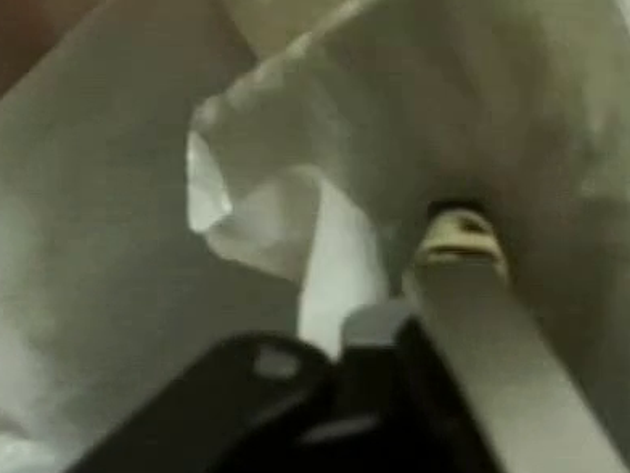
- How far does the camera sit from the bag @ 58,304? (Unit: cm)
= 22.1
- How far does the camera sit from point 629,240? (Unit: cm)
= 14.0
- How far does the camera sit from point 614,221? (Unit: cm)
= 14.1
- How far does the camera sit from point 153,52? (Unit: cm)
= 21.5
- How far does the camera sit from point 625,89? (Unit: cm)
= 13.5
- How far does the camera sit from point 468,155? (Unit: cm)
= 15.0
